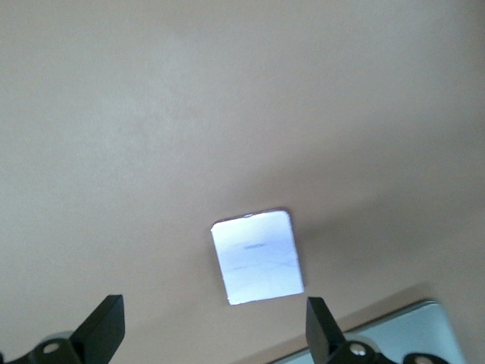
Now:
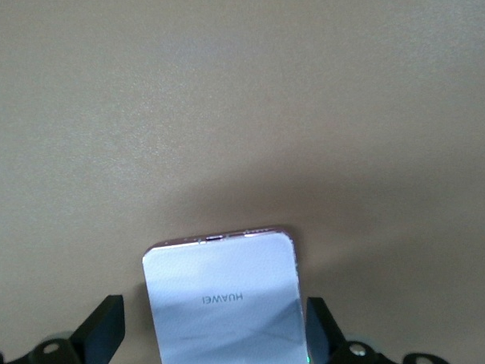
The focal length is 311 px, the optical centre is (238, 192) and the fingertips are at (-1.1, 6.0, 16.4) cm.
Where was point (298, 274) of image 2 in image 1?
[294, 232]
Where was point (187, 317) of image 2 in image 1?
[236, 257]
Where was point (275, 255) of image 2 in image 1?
[279, 222]
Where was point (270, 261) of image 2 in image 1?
[277, 225]
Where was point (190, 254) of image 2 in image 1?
[237, 224]
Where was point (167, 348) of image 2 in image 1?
[227, 274]
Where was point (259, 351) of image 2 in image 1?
[274, 272]
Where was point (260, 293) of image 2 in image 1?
[273, 242]
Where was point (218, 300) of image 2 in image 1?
[252, 247]
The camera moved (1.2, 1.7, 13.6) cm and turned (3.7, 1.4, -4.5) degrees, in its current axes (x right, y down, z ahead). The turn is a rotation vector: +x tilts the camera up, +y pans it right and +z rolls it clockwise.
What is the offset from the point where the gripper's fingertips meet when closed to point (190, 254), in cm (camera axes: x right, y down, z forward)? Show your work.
Same point in image 1: (237, 224)
Lens distortion: small
Corrected for the turn = (237, 224) rotated by (-3.7, -1.4, 4.5) degrees = (226, 244)
Shift in x = 226 - 190 = 36 px
Pixels from centre = 226 - 238 = -12 px
Depth = (focal length × move right - pixels from centre × move ahead) / shift = (311 × 1.2 - (-12) × 13.6) / 36 = (373.2 - (-163.2)) / 36 = 536.4 / 36 = 14.9 cm
Right of the camera = (x - centre x) × depth / focal length = (190 - 238) × 14.9 / 311 = -2.3 cm
Down from the camera = (y - centre y) × depth / focal length = (254 - 192) × 14.9 / 311 = 3.0 cm
From the fingertips = (right, down, depth) - fingertips = (-2.3, 3.0, 14.9) - (-1.1, 6.0, 16.4) = (-1.2, -3.0, -1.5) cm
If I closed now, would that point be between the fingertips? no
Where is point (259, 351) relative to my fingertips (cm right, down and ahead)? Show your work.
Same point in image 1: (274, 272)
Lens distortion: small
Corrected for the turn = (274, 272) rotated by (-3.7, -1.4, 4.5) degrees = (260, 296)
Shift in y = 296 - 351 = -55 px
Pixels from centre = 296 - 192 = 104 px
Depth = (focal length × move down - pixels from centre × move ahead) / shift = (311 × 1.7 - 104 × 13.6) / (-55) = (528.7 - 1414.4) / (-55) = -885.7 / (-55) = 16.1 cm
Right of the camera = (x - centre x) × depth / focal length = (259 - 238) × 16.1 / 311 = 1.1 cm
Down from the camera = (y - centre y) × depth / focal length = (351 - 192) × 16.1 / 311 = 8.2 cm
From the fingertips = (right, down, depth) - fingertips = (1.1, 8.2, 16.1) - (-1.1, 6.0, 16.4) = (2.2, 2.2, -0.3) cm
If I closed now, would that point be between the fingertips? no
